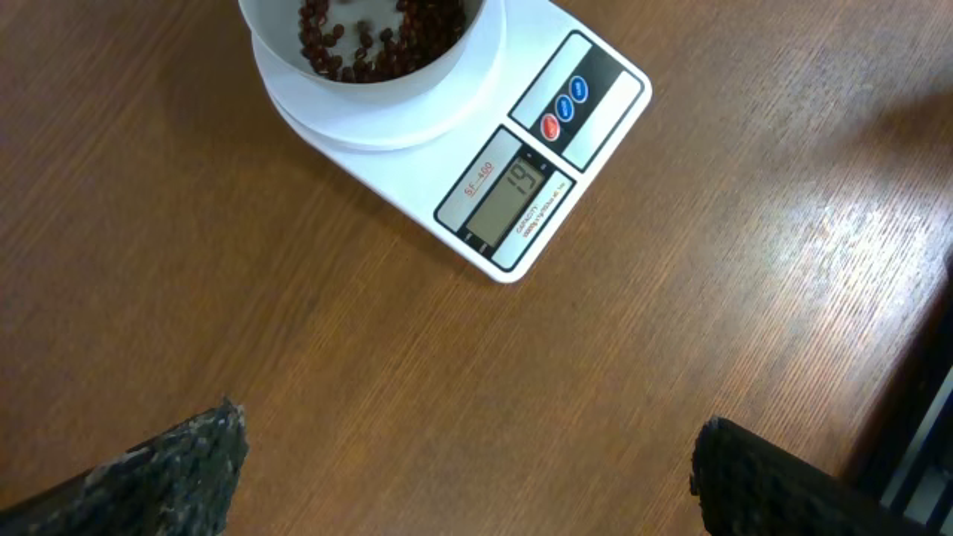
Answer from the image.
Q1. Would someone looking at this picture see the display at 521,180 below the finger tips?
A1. No

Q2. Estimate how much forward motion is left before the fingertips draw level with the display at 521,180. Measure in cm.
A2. 20.4cm

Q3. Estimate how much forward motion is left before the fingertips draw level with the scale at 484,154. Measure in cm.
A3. 20.9cm

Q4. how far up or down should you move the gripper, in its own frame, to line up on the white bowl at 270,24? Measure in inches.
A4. Up: 3.0in

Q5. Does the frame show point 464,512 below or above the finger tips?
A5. Below

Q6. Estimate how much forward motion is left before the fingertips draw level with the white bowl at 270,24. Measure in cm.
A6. 19.9cm

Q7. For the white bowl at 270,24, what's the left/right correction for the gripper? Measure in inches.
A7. Left: 4.1in

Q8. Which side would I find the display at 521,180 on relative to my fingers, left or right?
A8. Right

